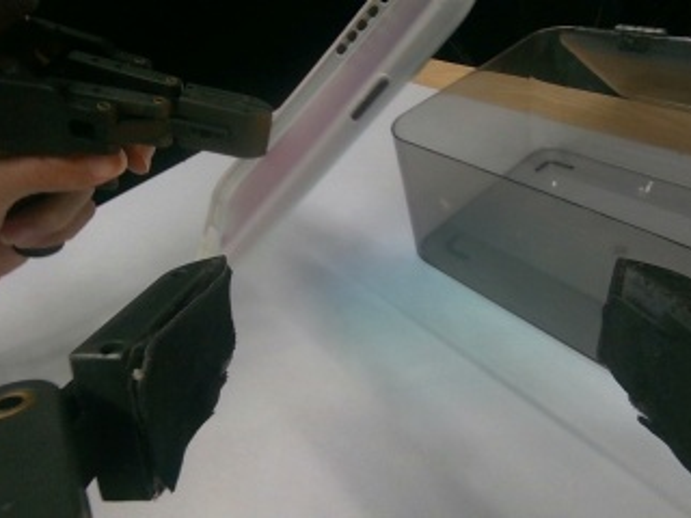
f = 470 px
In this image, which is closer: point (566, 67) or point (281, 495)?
Point (281, 495).
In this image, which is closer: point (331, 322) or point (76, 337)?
Point (331, 322).
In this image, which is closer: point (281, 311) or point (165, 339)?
Point (165, 339).
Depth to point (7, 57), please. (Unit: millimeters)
185mm.
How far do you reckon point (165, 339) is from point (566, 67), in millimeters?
362mm.
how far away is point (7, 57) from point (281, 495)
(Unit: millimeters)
223mm.
